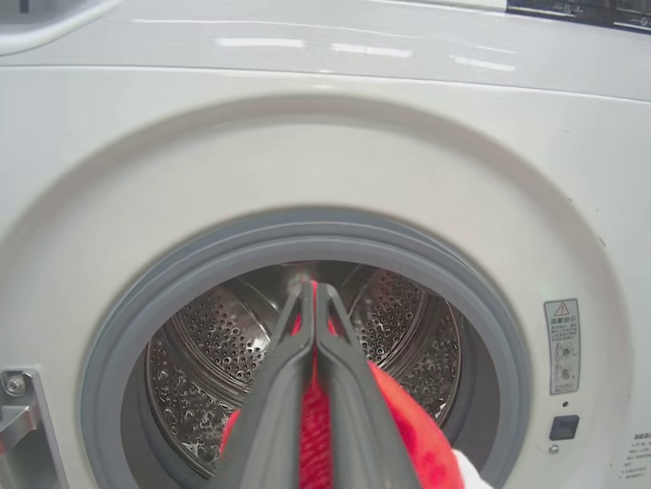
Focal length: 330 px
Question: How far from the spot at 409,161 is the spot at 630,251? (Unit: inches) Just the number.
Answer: 6.1

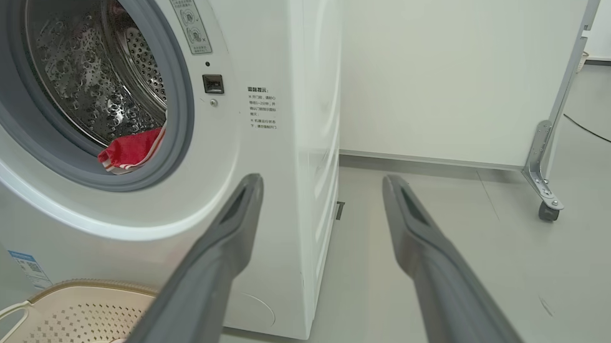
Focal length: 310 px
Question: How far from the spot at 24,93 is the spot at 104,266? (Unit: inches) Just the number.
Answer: 11.7

